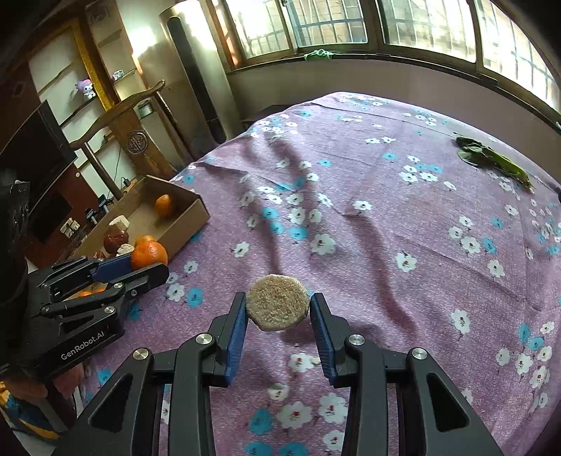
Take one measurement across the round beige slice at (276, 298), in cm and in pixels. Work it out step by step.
Physical size ≈ 3.1 cm
Edges: (268, 274), (286, 329)
Size in the image = sqrt((286 - 268)^2 + (329 - 274)^2) = 58 px
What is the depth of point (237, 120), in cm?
177.4
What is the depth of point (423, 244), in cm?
18.6
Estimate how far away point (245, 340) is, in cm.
17.3
